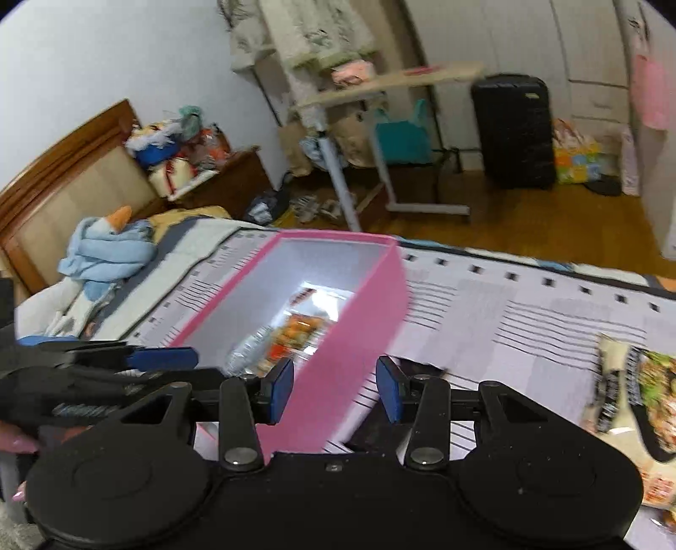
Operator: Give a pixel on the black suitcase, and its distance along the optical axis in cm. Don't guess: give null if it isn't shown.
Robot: column 515, row 131, 107.6 cm
